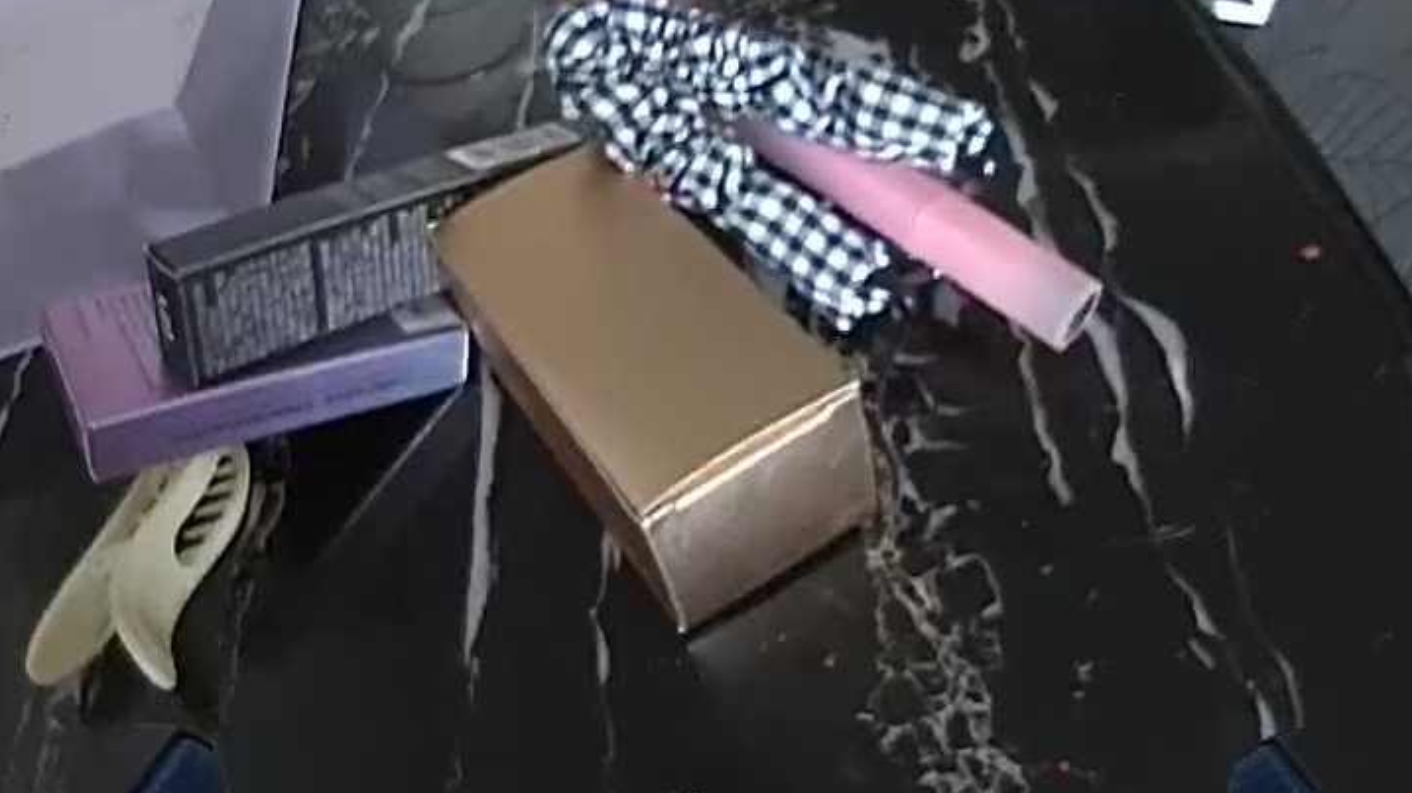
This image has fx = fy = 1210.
Is a gripper opening of 2 cm wide enough to fit around the gold box at pixel (706, 426)?
A. Yes B. No

B

Relative to the gold box at pixel (706, 426), is the pink tube on the left or the right in the image?
A. right B. left

A

To put the gold box at pixel (706, 426) at the pink tube, which way in the frame must it move? Choose up or down.
A. up B. down

A

